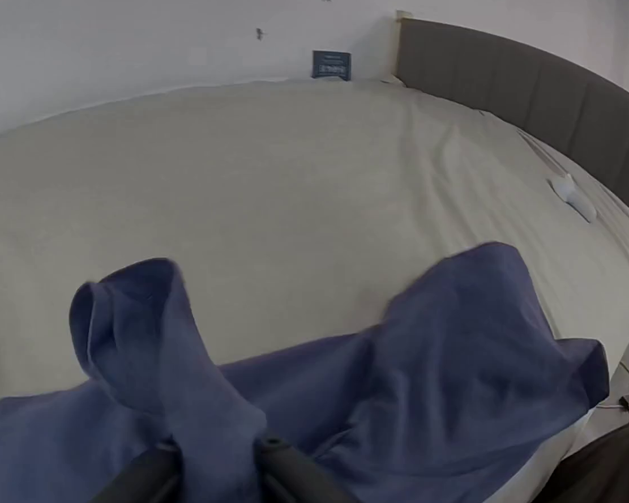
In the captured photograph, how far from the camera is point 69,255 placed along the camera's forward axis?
23.4 cm

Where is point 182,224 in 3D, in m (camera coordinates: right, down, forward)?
(-0.126, -0.028, 0.292)

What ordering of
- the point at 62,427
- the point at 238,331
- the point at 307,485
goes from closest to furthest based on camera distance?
the point at 307,485, the point at 62,427, the point at 238,331

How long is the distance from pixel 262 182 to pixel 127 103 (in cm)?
63.4

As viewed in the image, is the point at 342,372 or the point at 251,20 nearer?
the point at 342,372

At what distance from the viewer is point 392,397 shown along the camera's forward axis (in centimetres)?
16.9

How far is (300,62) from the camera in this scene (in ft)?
3.69

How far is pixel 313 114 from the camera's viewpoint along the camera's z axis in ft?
2.13

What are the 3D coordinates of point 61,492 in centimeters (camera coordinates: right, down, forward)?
(-11.9, 12.3, 9.3)

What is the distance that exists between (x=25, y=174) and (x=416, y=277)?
1.850 ft

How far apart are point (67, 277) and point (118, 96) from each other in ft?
3.07

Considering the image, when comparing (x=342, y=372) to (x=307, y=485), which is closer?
(x=307, y=485)

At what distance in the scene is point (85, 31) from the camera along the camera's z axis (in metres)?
0.67

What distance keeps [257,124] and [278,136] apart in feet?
0.24

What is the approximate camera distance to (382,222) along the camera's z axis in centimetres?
35.3

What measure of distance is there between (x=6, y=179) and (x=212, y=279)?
0.44 metres

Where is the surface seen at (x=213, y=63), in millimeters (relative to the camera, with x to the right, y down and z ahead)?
(-306, -663, 967)

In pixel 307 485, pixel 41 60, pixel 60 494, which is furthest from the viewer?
pixel 41 60

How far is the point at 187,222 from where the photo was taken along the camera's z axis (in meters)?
0.30

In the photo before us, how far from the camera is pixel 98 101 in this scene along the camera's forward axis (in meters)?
0.82

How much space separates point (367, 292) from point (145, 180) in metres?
0.29

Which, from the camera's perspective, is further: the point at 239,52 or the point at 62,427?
the point at 239,52

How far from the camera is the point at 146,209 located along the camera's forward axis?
303 millimetres
